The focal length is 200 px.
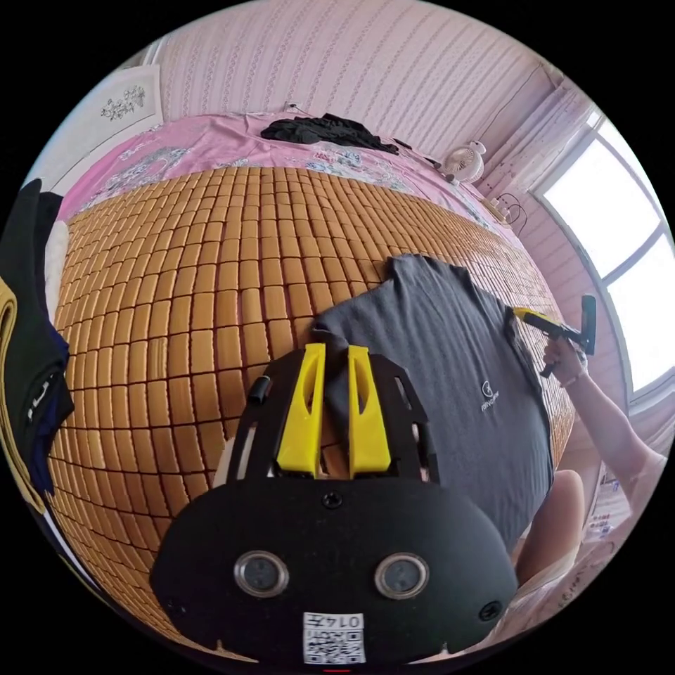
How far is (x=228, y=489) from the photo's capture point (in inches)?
1.75

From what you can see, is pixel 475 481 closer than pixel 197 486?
No

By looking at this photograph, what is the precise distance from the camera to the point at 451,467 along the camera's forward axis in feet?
0.65

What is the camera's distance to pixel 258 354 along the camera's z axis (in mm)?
185

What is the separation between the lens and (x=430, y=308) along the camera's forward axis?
0.29 metres

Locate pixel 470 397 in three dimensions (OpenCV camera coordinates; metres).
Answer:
(0.195, 0.080, 0.251)

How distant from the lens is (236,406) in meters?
0.16

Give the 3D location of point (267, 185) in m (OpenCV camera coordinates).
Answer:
(-0.139, -0.306, 0.295)

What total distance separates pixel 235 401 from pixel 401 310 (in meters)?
0.22

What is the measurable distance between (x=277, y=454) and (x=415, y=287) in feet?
0.97

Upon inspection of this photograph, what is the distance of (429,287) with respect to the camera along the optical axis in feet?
1.00

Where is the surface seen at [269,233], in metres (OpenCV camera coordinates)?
(-0.099, -0.156, 0.247)

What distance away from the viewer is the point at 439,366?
25.1cm

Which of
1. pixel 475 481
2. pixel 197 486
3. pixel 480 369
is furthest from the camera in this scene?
pixel 480 369

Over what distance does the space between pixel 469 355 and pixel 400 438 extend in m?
0.29

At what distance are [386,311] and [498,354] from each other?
0.28 m

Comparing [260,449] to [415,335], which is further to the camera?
[415,335]

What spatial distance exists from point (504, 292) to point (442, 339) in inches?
15.84

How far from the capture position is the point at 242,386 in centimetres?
17.0

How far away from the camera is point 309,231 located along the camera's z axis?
270mm

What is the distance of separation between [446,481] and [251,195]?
0.53 m

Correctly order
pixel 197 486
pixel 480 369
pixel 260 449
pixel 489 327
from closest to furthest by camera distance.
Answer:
pixel 260 449, pixel 197 486, pixel 480 369, pixel 489 327

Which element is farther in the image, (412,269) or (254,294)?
(412,269)
